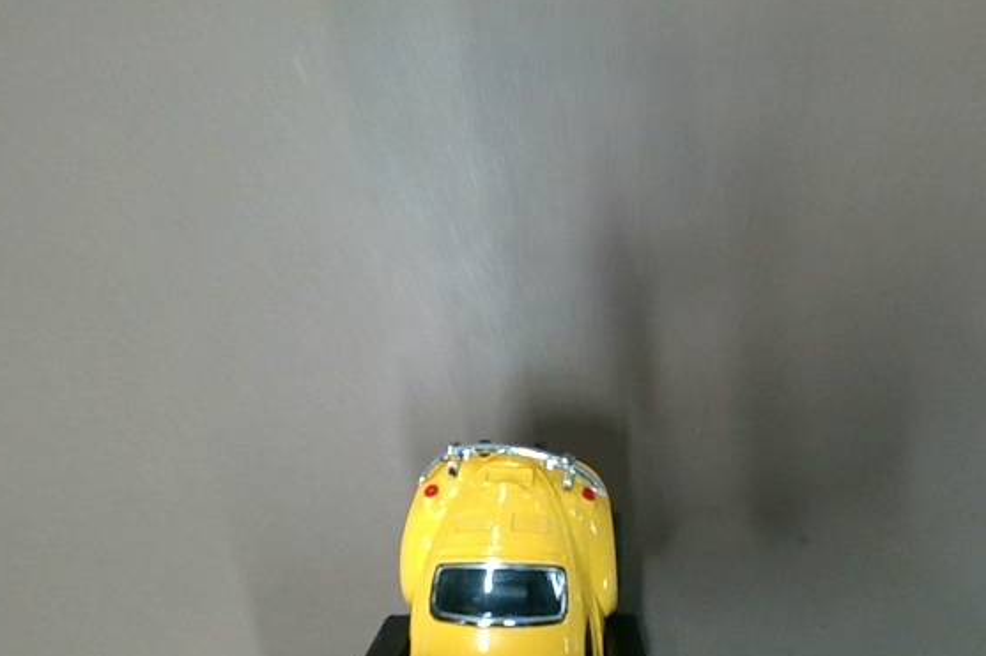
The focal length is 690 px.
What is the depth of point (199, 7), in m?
0.177
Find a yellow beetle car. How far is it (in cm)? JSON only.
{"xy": [508, 570], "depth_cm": 12.8}
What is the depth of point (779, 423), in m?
0.189
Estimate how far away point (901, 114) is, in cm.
17.0
